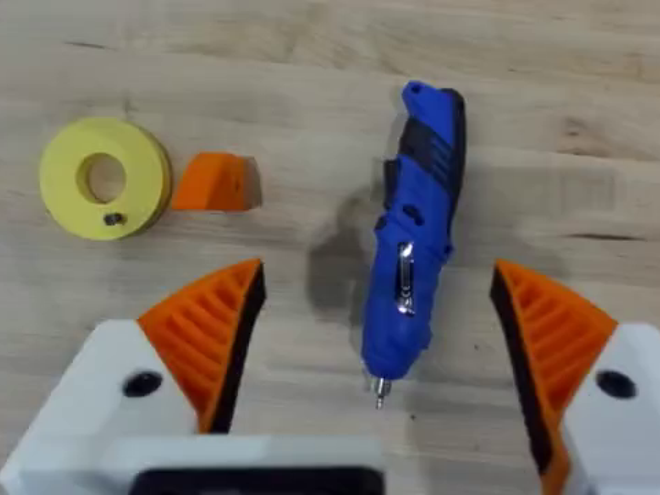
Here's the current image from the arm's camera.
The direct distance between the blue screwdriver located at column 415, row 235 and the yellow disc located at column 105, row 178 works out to 234 mm.
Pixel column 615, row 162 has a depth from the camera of 353 mm.
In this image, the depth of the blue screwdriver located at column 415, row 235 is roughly 329 mm.
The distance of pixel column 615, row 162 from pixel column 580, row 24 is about 104 mm.
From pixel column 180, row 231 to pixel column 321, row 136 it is 127 mm.
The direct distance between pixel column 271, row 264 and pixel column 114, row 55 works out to 193 mm.
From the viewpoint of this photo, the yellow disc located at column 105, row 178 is 385 mm away.
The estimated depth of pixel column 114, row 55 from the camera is 381 mm.
